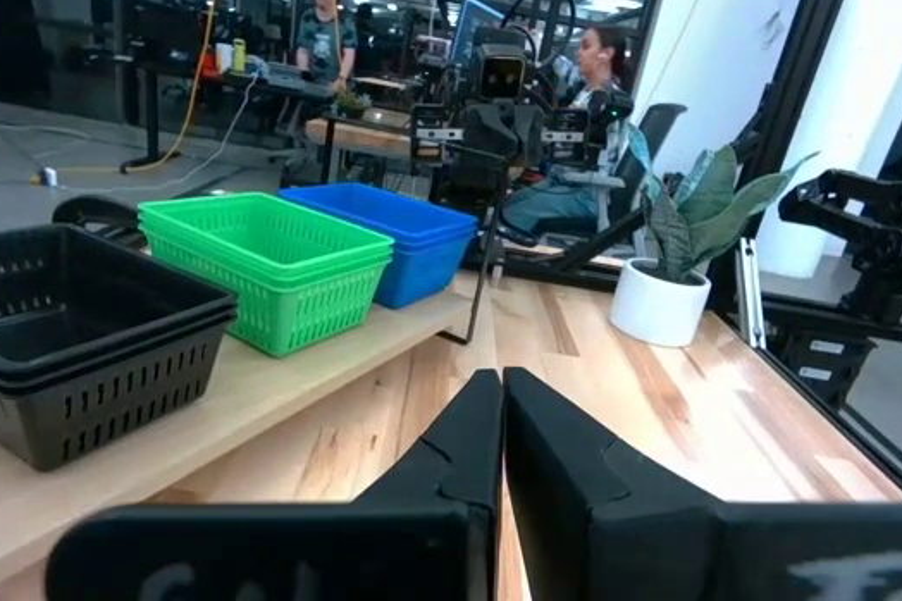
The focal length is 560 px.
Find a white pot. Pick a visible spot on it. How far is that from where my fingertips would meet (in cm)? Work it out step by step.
Where the fingertips would meet: pixel (499, 394), depth ≈ 11.0 cm
White pot: pixel (658, 307), depth ≈ 60.9 cm
Ahead = object depth − fingertip depth = 60.9 − 11.0 = 49.9 cm
Right of the fingertips ≈ 22.1 cm
Down from the fingertips ≈ -0.8 cm
Straight-line distance = √(ahead² + right² + down²) = √(49.9² + 22.1² + (-0.8)²) = 54.6 cm
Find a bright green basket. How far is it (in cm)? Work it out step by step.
Position in the image: (341, 255)
Edges: (141, 228), (368, 309)
Size in the image = √((368 − 141)² + (309 − 228)²) = 241 px
Physical size ≈ 16.8 cm
Distance = focal length × physical size ÷ size in the image = 560 × 16.8 ÷ 241 = 39.0 cm
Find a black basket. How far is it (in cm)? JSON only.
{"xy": [61, 396], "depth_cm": 22.9}
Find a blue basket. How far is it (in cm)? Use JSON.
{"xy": [426, 267], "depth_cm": 47.5}
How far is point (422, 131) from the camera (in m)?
0.57
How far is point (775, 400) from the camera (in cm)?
51.9
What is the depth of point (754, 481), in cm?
38.7
